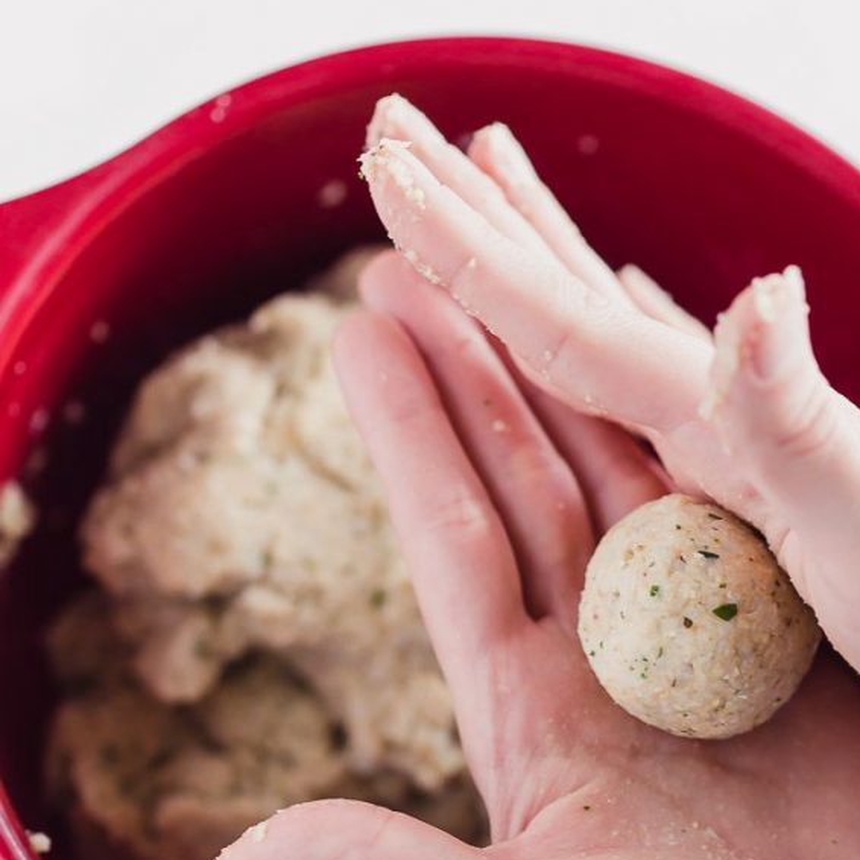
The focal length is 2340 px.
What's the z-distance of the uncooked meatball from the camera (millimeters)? 384 millimetres
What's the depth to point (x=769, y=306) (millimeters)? 311 millimetres
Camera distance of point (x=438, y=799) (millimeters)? 480 millimetres
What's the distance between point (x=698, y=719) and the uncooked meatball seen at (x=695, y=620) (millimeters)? 20 millimetres
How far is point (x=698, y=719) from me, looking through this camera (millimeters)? 395 millimetres
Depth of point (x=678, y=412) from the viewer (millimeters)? 374 millimetres
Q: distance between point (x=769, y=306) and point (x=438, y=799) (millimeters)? 193 millimetres
